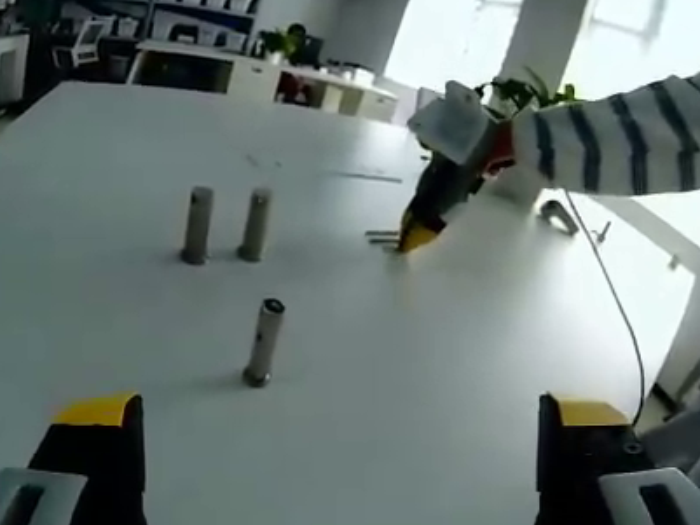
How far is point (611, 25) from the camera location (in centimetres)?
173.8

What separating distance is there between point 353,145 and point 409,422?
710mm

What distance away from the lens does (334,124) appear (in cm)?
99.9

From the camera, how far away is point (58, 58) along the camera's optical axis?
2686 millimetres

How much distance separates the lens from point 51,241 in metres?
0.246

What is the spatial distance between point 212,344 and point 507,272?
407mm

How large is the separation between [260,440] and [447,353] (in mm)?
180

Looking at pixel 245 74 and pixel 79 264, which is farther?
pixel 245 74

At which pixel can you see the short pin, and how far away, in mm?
[264, 342], 201 mm

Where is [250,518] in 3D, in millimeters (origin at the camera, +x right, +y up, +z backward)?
(-47, -129, -147)

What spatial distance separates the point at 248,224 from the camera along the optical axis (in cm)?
31.4

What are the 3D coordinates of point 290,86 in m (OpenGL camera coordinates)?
(-0.595, 1.786, -3.418)

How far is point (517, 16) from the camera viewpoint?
2464mm

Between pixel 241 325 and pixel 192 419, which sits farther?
pixel 241 325

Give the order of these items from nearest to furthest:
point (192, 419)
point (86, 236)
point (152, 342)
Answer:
point (192, 419)
point (152, 342)
point (86, 236)

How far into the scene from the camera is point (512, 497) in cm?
19.2

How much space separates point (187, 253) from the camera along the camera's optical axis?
0.295 meters

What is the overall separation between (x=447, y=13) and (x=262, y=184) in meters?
3.779
